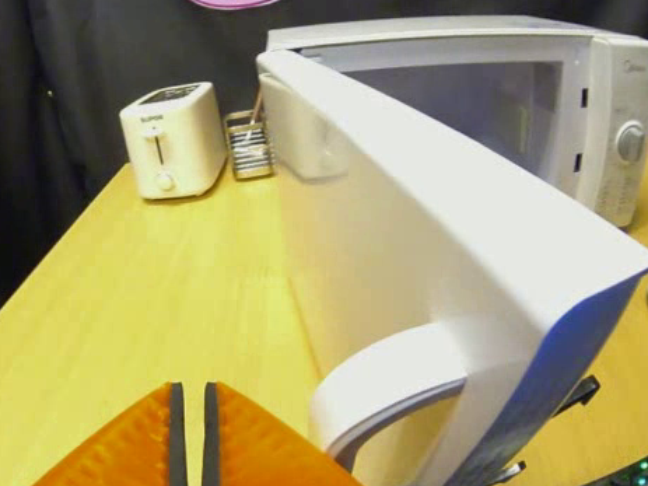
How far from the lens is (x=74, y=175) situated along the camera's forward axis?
82.5 centimetres

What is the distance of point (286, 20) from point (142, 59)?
0.292 metres

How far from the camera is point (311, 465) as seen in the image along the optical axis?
102 millimetres

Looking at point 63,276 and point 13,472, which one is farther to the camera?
point 63,276

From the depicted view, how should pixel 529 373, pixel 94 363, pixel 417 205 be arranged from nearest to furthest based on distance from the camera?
1. pixel 529 373
2. pixel 417 205
3. pixel 94 363

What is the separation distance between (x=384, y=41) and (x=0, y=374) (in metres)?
0.488

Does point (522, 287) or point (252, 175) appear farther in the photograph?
point (252, 175)

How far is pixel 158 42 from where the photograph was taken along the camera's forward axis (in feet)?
2.372

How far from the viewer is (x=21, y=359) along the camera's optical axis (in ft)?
1.121

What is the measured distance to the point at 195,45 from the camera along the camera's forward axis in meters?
0.736

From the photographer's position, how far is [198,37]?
72.8cm

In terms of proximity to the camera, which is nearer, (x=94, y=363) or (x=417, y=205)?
(x=417, y=205)

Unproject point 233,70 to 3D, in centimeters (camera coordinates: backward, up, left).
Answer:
(-77.3, 36.7, 15.8)

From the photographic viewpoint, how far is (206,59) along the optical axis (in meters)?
0.753

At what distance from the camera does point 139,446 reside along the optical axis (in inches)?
3.92

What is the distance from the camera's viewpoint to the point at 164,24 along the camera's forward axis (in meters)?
0.705

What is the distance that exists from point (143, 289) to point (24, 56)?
61.3 cm

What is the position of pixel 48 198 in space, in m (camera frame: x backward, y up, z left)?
(-0.767, 0.095, 0.546)

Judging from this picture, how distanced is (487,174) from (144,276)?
433 millimetres

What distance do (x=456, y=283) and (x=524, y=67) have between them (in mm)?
412

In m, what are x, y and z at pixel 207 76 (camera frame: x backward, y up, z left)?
(-0.772, 0.359, 0.208)

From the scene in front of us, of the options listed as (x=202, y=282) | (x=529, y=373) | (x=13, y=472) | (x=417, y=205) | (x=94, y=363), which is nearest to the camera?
(x=529, y=373)

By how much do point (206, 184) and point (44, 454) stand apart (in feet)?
1.606
